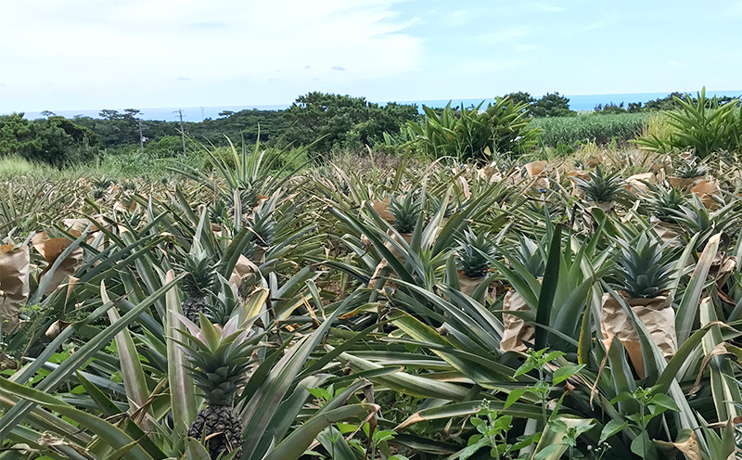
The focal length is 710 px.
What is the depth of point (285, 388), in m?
1.822
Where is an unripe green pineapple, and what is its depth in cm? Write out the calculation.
Position in the image: (197, 284)
Edges: (193, 321), (201, 251)
Size in the image = √((201 - 193)² + (321 - 251)²) = 70 px
Real size ≈ 20.9 cm
Depth = focal length × real size / size in the image = 710 × 20.9 / 70 = 212.0 cm
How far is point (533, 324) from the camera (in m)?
1.983
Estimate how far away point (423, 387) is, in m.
1.963
